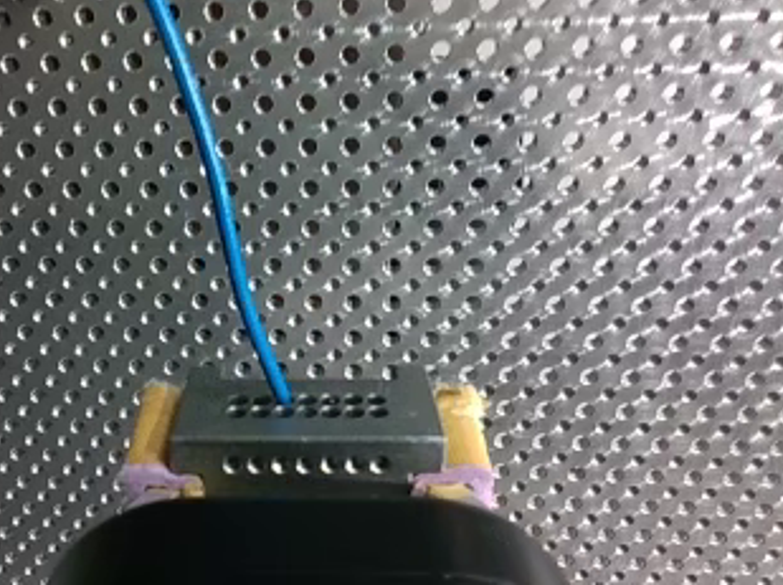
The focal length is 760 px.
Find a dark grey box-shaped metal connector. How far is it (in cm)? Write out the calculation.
Position in the image: (343, 444)
Endpoints: (173, 431), (442, 431)
Span in the image = 442 - 173 = 269 px
Physical span ≈ 4.0 cm
Depth = focal length * physical span / span in the image = 760 * 4.0 / 269 = 11.3 cm
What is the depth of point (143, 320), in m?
0.412
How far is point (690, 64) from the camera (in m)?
0.328
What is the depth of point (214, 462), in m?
0.114
